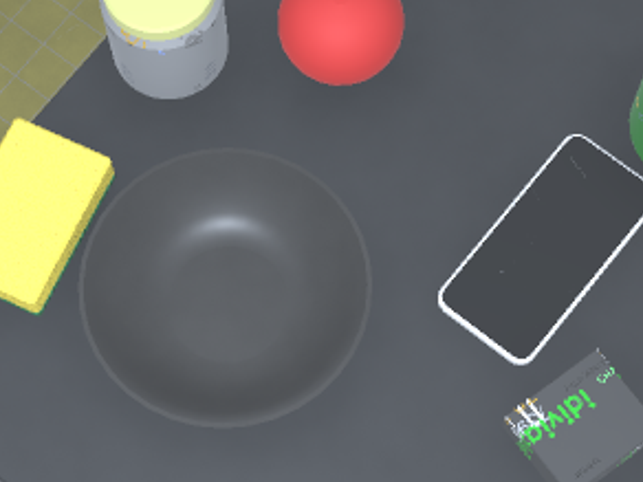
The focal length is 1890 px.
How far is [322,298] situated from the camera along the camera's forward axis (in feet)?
3.80

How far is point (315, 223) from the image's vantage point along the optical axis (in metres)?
1.16

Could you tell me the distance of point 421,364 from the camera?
3.793 ft

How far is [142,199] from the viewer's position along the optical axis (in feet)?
3.80

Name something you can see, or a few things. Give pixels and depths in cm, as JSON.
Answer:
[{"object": "box", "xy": [582, 425], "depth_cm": 111.6}, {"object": "sponge", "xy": [27, 216], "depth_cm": 115.7}]

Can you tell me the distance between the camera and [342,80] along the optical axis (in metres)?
1.18

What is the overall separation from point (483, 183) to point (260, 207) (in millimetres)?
141

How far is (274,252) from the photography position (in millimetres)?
1175

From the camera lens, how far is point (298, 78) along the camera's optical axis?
3.997 feet

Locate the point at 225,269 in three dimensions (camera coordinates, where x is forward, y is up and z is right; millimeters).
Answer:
(1172, -18, -59)

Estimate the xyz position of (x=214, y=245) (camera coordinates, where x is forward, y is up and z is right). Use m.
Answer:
(1.177, -0.003, -0.066)

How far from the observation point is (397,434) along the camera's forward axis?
114.2cm
